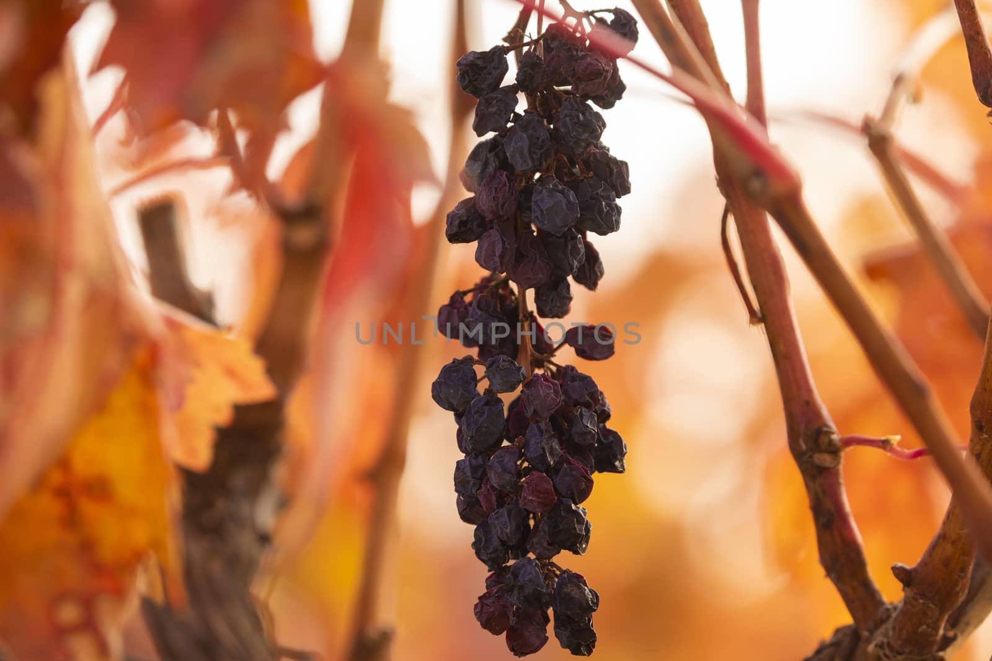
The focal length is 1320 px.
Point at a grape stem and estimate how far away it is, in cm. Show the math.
Position in the image: (888, 446)
Edge pixels: (841, 440), (966, 451)
Size in the image = √((966 − 841)² + (451 − 440)²) = 125 px
Real size ≈ 3.1 cm
Distance from the camera = focal length × real size / size in the image = 1320 × 3.1 / 125 = 32.7 cm
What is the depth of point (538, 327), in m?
0.31
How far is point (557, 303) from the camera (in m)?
0.31
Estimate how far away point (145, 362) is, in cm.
40.2
